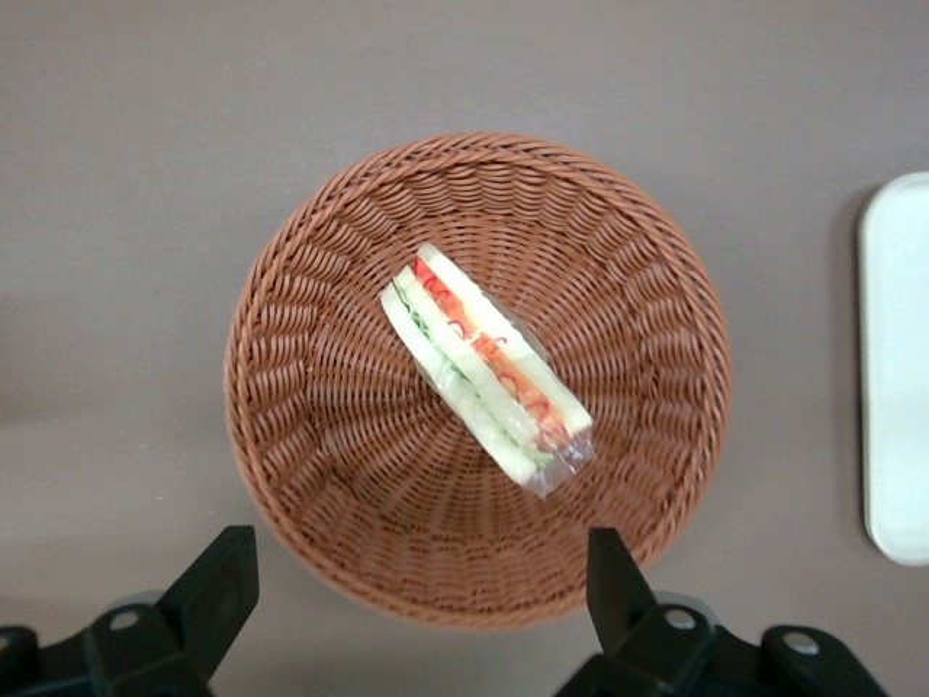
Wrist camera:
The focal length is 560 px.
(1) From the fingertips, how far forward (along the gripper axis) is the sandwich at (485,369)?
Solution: The sandwich at (485,369): 116 mm.
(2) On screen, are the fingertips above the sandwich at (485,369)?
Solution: No.
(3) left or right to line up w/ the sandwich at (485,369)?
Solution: Right, no doubt.
